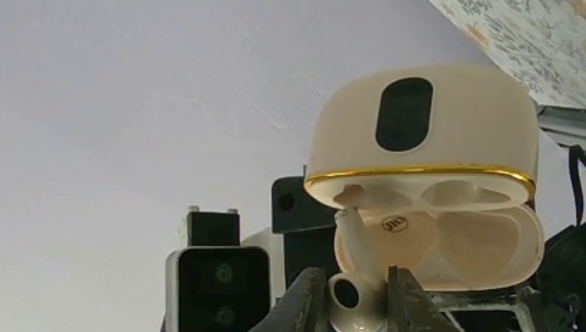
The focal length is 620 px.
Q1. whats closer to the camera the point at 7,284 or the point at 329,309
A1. the point at 329,309

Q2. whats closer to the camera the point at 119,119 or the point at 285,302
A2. the point at 285,302

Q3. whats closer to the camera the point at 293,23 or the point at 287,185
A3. the point at 287,185

